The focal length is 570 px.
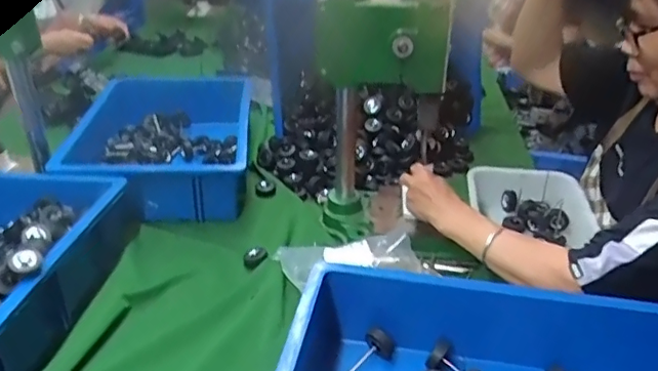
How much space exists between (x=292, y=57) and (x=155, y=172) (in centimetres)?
38.3

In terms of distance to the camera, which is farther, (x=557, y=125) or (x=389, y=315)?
(x=557, y=125)

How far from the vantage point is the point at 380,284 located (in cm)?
67.5

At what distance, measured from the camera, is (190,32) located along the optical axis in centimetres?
211.0

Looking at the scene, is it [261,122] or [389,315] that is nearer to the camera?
[389,315]

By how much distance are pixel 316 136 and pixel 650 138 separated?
607mm

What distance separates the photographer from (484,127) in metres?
1.296

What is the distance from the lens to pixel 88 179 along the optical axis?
869 millimetres

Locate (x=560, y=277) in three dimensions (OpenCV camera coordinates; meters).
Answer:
(0.280, 0.111, 0.690)

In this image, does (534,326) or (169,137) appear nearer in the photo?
(534,326)

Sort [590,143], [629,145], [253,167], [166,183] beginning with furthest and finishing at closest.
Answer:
[590,143], [253,167], [166,183], [629,145]

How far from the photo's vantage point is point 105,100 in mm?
1226

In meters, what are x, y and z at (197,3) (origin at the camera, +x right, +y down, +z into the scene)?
(-0.516, -0.713, 2.231)

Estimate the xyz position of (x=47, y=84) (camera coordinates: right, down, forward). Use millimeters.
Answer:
(-649, -233, 1314)

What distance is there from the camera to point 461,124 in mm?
1325

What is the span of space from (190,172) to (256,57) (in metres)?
0.814

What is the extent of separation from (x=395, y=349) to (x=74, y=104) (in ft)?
3.374

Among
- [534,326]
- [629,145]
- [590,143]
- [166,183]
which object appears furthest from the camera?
[590,143]

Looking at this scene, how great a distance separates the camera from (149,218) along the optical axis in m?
0.972

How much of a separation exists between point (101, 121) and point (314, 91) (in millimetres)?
440

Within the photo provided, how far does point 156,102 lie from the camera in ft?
4.299

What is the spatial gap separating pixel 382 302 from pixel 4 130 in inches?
30.89

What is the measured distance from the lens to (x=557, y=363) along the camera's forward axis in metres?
0.676
